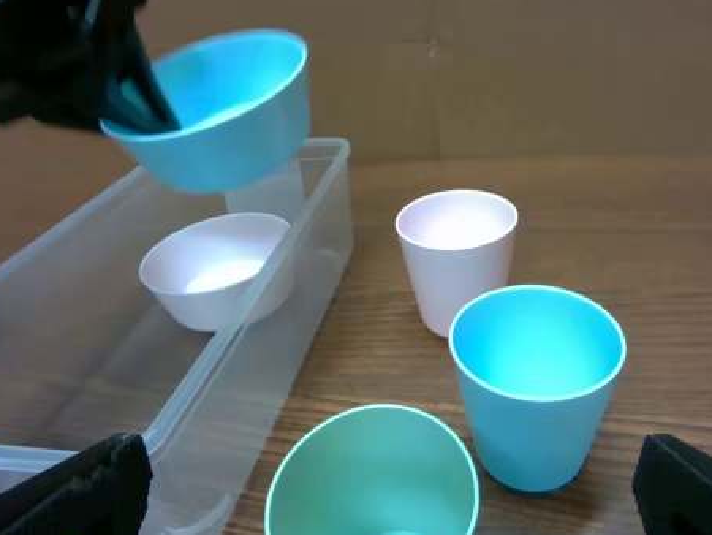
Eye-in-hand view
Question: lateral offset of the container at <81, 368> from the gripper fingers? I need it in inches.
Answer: Around 8.8 inches left.

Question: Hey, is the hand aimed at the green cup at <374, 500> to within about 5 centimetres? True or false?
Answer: false

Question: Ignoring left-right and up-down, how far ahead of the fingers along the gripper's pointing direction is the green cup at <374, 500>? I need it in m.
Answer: It's 0.096 metres.

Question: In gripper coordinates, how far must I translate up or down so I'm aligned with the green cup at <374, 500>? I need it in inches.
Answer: The gripper should go 4.6 inches down.

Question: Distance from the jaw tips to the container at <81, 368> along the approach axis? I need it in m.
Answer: 0.240 metres.

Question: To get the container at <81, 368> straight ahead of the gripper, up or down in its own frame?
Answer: The gripper should go down.

